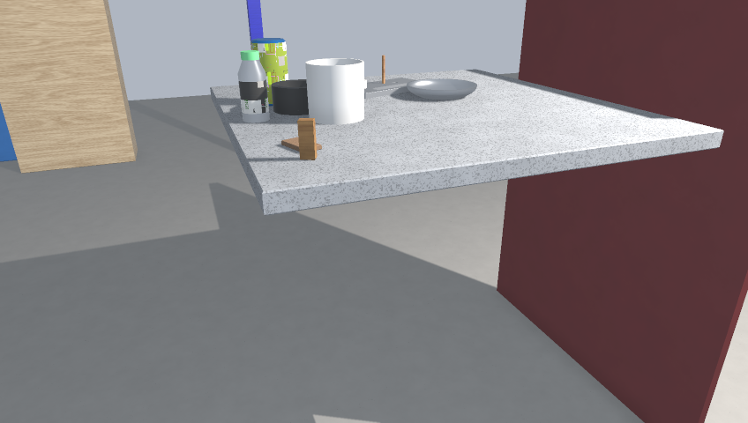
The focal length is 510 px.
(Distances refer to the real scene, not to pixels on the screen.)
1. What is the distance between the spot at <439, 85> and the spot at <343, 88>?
36.7 centimetres
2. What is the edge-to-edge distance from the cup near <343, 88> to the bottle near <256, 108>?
6.8 centimetres
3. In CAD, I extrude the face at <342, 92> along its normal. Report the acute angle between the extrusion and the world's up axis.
90 deg
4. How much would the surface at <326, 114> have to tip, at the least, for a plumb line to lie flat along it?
1 deg
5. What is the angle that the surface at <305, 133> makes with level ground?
90 deg
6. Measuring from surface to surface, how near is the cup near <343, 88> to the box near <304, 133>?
18.1 centimetres
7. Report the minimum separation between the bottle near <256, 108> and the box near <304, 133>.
22.4 centimetres
